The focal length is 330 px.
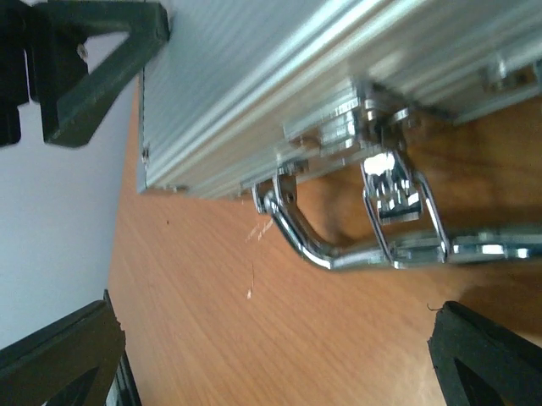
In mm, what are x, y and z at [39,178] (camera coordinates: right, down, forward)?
(-330, -35, 467)

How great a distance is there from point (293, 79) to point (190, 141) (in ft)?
0.15

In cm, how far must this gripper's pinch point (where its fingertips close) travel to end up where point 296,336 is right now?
6.3

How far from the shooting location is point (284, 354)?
158mm

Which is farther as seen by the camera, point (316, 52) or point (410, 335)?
point (410, 335)

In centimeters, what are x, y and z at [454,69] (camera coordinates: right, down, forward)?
(3.8, -2.7, 6.8)

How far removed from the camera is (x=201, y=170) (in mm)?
123

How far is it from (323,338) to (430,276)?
0.184 feet

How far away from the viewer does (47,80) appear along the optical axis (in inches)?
6.00

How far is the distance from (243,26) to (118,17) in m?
0.08

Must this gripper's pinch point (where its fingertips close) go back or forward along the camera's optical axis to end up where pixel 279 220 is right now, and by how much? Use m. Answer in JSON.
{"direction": "forward", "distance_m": 0.029}

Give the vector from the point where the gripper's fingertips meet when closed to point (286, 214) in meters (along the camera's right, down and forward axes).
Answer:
(0.005, -0.029, 0.026)

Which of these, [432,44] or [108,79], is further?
[108,79]

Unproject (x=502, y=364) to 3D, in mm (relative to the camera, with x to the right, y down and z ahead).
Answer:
(46, 32, 65)

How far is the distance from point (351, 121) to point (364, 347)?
8.6 centimetres

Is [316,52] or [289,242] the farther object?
[289,242]

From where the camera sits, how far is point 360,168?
127 mm

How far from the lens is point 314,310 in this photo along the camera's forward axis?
0.14 meters

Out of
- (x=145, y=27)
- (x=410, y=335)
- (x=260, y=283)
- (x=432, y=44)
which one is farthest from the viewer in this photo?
(x=260, y=283)

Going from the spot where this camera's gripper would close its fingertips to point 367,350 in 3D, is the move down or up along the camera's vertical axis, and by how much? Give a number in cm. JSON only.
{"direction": "down", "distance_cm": 2.0}

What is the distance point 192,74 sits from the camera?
4.27 inches

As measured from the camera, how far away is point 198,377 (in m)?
0.23

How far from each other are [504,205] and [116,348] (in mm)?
112

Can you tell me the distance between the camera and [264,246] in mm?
176

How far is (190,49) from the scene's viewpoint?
0.366 ft

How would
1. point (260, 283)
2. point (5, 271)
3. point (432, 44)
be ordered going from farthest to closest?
point (5, 271), point (260, 283), point (432, 44)
